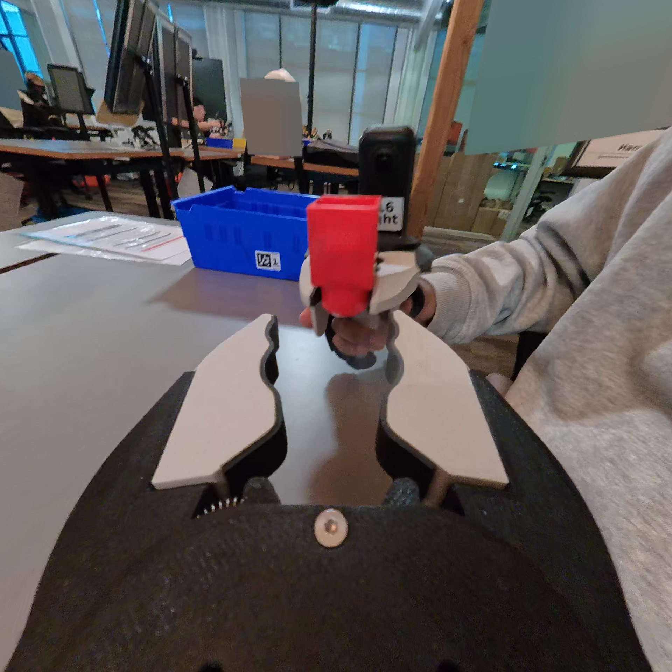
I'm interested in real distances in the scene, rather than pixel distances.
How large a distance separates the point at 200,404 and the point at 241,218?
1.310 feet

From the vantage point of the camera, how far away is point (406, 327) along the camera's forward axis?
0.114 meters

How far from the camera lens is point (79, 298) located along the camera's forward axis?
14.52 inches

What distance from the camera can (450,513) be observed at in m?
0.052

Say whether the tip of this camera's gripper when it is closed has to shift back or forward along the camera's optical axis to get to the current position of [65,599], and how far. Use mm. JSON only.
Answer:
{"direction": "back", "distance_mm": 99}

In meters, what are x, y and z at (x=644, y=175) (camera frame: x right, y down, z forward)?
(0.257, -0.133, 0.234)

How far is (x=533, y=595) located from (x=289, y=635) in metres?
0.036

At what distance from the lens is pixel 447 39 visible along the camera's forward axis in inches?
82.28

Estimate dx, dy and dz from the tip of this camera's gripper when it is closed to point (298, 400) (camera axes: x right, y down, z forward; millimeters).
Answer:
(-34, 69, 116)

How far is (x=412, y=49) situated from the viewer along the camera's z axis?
4934mm

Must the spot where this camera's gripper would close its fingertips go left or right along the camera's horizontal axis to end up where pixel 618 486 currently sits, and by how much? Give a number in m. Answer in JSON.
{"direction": "right", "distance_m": 0.183}

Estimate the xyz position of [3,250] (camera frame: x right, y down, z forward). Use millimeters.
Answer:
(-552, -142, 468)

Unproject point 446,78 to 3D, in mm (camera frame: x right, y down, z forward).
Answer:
(844, -1972, 2163)

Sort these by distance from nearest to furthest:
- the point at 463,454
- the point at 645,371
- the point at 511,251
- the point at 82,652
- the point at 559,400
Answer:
1. the point at 82,652
2. the point at 463,454
3. the point at 645,371
4. the point at 559,400
5. the point at 511,251

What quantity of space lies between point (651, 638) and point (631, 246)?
23.8 cm

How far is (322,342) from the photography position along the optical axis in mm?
339

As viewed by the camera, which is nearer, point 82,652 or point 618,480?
point 82,652

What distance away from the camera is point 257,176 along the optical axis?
10.790 ft

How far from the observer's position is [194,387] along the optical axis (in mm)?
85

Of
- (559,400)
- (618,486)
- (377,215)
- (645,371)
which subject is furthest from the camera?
(559,400)

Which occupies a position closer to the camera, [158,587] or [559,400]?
[158,587]

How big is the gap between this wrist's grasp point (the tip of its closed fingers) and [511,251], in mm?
289

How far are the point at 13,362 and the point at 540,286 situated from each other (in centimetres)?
54.1

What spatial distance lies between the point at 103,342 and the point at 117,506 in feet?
1.046

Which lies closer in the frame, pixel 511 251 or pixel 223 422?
pixel 223 422

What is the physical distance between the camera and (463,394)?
8.2 cm

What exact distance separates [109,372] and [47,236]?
478 mm
